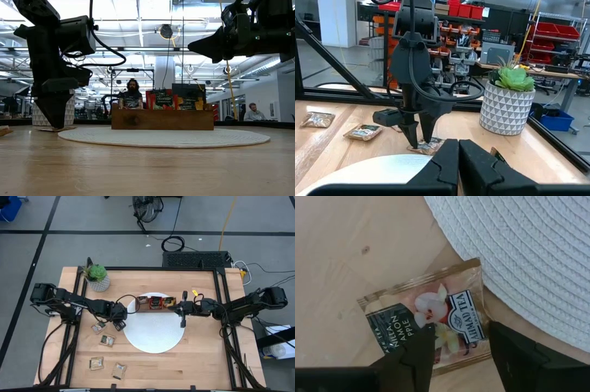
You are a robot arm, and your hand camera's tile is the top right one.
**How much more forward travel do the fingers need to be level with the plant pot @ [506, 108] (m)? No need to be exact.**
Something like 0.38 m.

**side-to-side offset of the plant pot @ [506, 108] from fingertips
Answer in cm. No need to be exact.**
Maybe 16 cm right.

